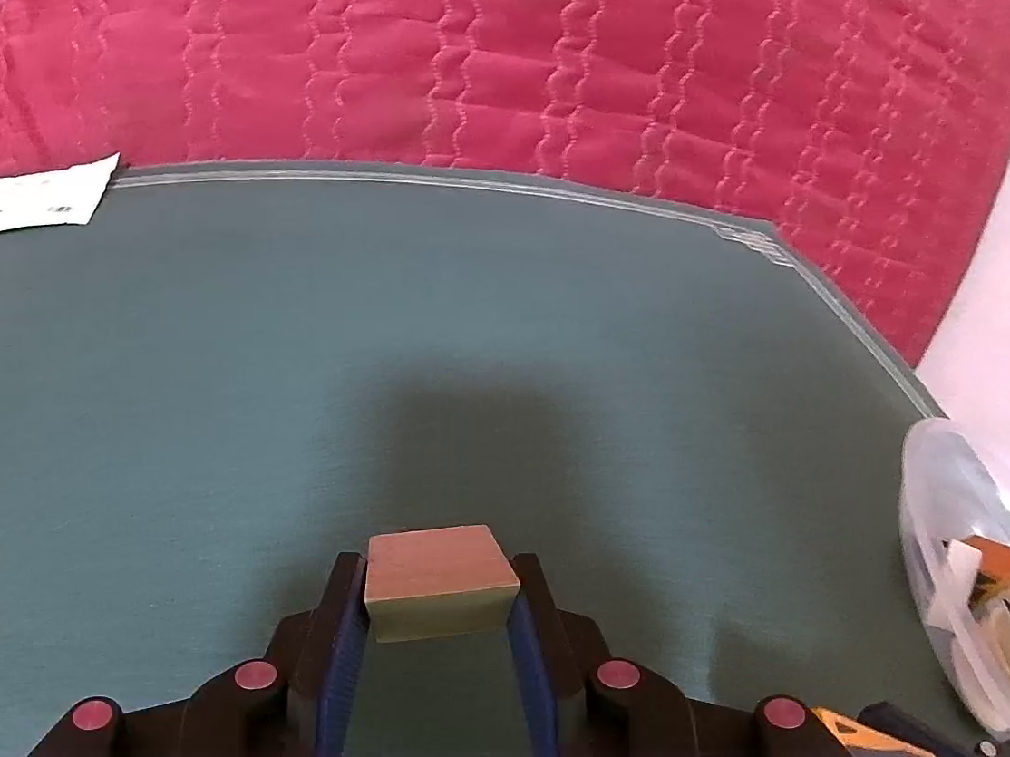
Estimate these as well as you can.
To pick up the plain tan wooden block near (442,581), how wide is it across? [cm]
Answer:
about 3.1 cm
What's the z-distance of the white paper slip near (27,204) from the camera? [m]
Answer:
about 0.306 m
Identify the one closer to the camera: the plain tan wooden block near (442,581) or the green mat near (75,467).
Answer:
the plain tan wooden block
